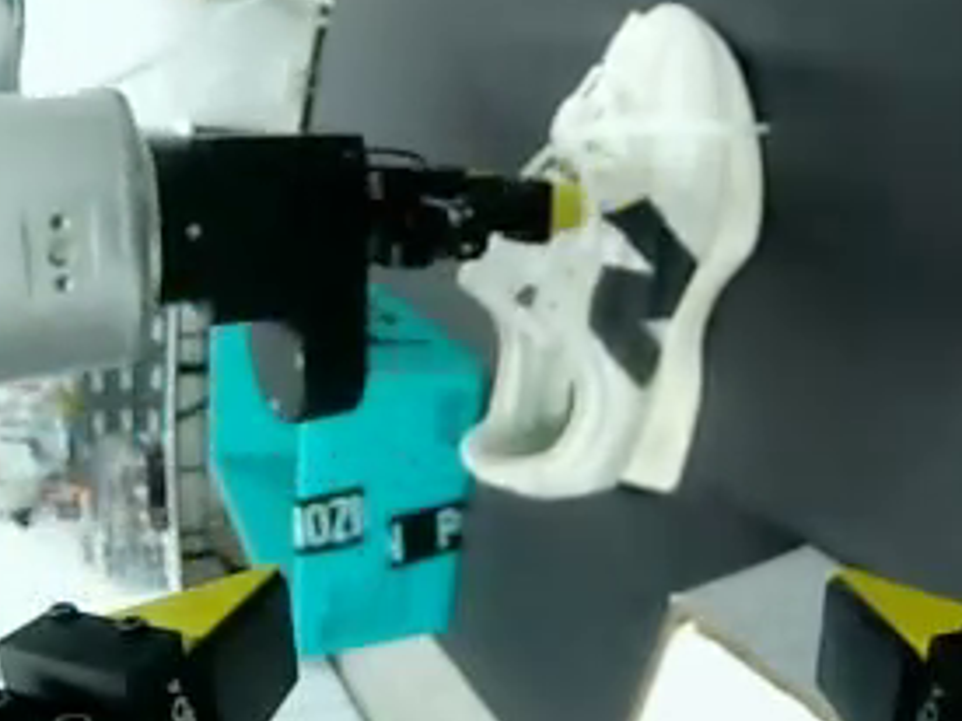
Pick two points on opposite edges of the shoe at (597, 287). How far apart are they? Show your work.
Real span ≈ 28.2 cm
Edges: (531, 494), (688, 7)
Span in the image = √((688 - 531)² + (494 - 7)²) = 512 px
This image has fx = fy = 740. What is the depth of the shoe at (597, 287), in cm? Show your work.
Depth = focal length × real span / span in the image = 740 × 28.2 / 512 = 40.8 cm
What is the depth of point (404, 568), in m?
0.623
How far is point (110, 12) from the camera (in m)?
2.516
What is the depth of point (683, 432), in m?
0.419
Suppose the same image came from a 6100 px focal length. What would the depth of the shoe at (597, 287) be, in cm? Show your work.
Depth = focal length × real span / span in the image = 6100 × 28.2 / 512 = 336.0 cm
